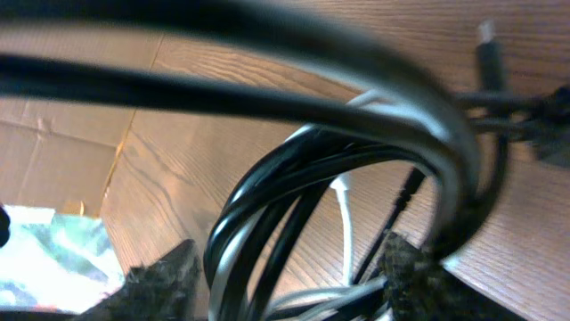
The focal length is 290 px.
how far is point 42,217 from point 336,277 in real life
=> ~33 inches
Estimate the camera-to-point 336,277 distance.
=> ~11 inches
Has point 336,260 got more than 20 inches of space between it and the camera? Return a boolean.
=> false
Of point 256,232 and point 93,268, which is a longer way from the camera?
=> point 93,268
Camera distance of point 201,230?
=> ~18 inches
